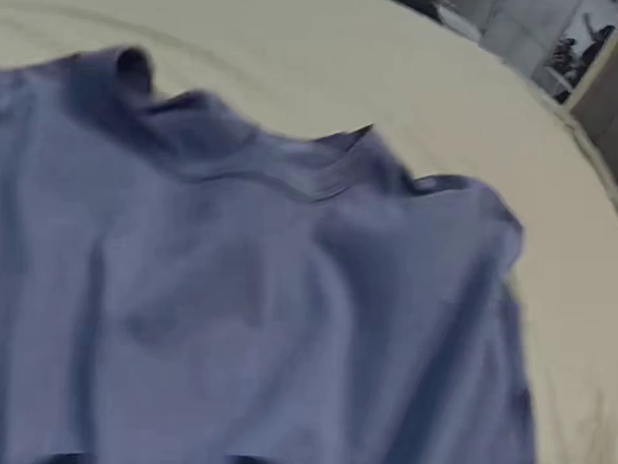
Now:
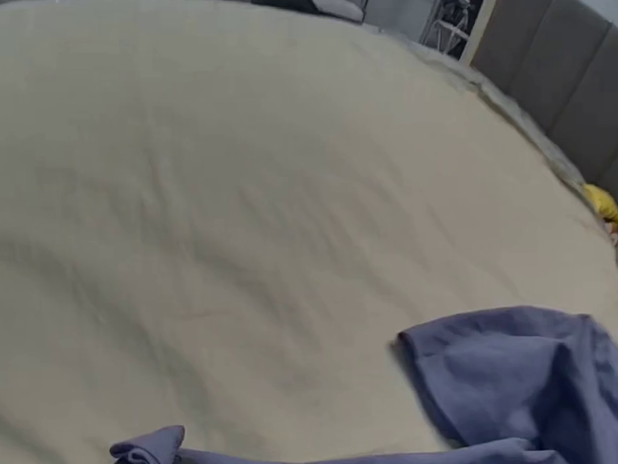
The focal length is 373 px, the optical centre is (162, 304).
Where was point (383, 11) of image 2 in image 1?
[501, 42]
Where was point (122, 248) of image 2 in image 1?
[414, 125]
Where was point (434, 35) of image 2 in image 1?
[542, 77]
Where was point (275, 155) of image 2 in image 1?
[468, 115]
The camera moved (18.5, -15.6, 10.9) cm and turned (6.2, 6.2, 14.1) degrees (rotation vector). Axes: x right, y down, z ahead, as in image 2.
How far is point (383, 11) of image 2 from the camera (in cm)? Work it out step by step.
In image 1: (501, 42)
Lens distortion: too large to triangulate
Estimated depth ≈ 190.4 cm
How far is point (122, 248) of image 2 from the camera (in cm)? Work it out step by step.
In image 1: (414, 125)
Lens distortion: too large to triangulate
Estimated depth ≈ 20.6 cm
